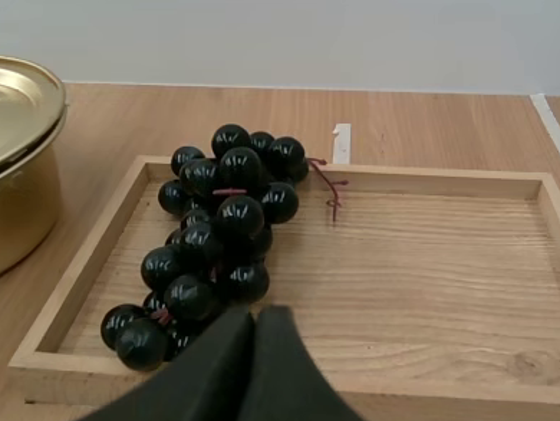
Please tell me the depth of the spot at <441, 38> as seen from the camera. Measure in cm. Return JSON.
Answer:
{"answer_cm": 43.5}
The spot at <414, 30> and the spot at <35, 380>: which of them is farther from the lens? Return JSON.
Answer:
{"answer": "spot at <414, 30>"}
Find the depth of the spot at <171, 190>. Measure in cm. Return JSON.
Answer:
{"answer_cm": 32.2}
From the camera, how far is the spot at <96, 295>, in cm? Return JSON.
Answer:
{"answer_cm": 29.0}
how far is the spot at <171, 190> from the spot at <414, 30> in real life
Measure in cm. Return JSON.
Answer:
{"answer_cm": 24.3}
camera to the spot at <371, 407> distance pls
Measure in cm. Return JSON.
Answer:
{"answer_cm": 22.6}
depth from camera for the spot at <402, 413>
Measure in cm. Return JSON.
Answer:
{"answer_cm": 22.5}
